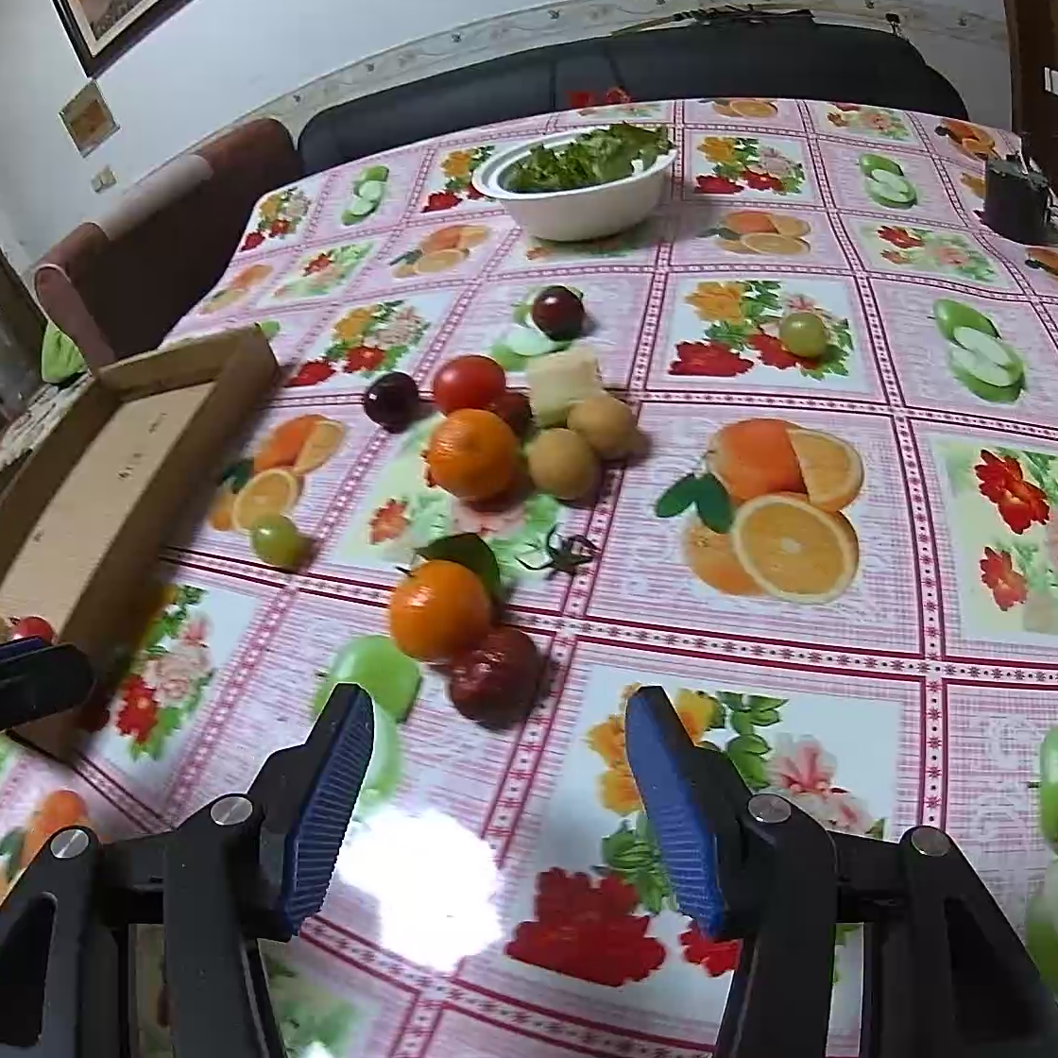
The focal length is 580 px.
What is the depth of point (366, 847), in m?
0.157
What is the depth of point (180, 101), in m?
1.435
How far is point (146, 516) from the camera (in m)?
0.265
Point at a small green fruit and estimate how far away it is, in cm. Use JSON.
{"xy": [803, 334], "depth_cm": 23.0}
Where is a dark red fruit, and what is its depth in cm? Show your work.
Location: (496, 674)
Opposite edges: (464, 717), (536, 644)
Apparent size = sqrt((536 - 464)**2 + (717 - 644)**2) = 103 px
Actual size ~ 3.1 cm
Depth = focal length * actual size / apparent size = 580 * 3.1 / 103 = 17.5 cm
